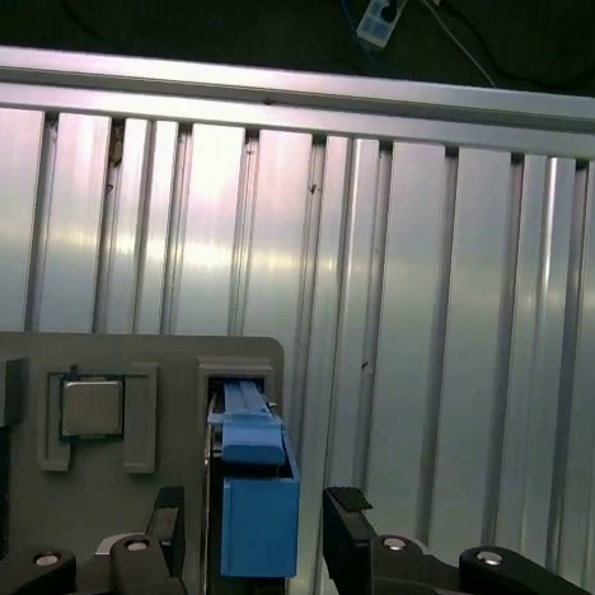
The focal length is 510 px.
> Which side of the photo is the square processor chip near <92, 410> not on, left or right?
Right
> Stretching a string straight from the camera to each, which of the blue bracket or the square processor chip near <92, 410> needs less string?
The blue bracket
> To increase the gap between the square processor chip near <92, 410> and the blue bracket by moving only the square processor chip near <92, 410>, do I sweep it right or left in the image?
Left
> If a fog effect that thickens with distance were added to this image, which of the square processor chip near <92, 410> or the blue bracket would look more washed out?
The square processor chip
